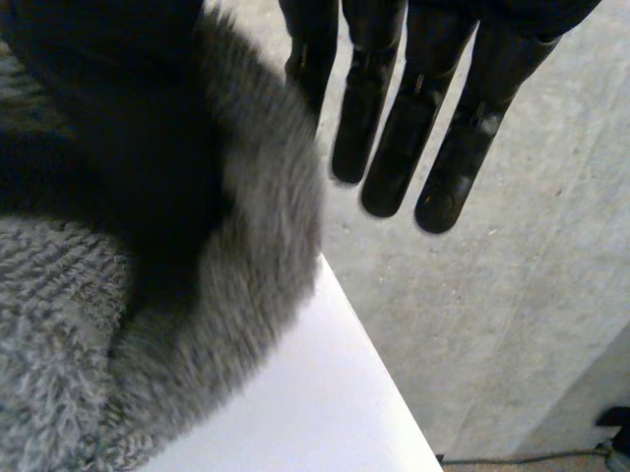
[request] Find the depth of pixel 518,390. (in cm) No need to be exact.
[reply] The depth is 88 cm.
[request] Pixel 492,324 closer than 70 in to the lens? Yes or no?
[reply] Yes
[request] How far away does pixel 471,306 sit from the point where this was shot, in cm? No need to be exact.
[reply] Depth: 73 cm.
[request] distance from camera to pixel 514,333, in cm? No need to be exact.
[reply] Depth: 79 cm.
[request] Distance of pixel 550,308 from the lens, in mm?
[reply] Estimated at 779 mm.
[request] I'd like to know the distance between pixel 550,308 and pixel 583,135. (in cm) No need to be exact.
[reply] About 35 cm apart.
